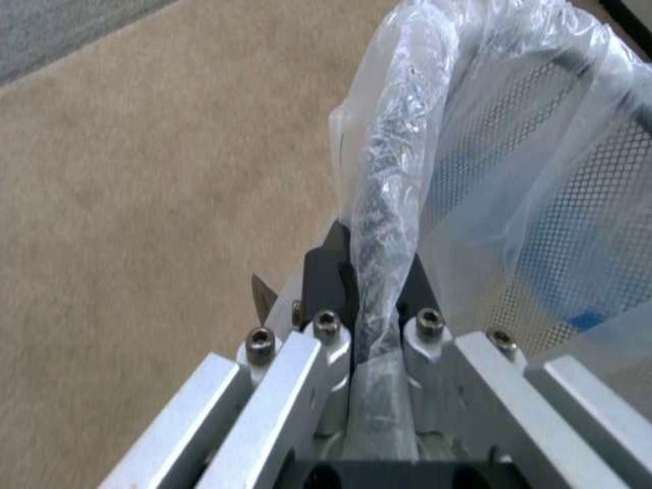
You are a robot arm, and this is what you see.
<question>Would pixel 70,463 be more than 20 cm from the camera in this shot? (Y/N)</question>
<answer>Y.</answer>
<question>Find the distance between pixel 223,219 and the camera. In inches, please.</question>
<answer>20.4 in, roughly.</answer>
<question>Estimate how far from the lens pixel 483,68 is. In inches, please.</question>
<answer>It's roughly 6.1 in from the lens.</answer>
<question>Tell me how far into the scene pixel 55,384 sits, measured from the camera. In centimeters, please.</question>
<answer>Looks like 38.2 cm.</answer>
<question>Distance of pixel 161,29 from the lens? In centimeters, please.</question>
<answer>It's about 60.1 cm away.</answer>
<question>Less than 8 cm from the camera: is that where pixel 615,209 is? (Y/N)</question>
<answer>N.</answer>
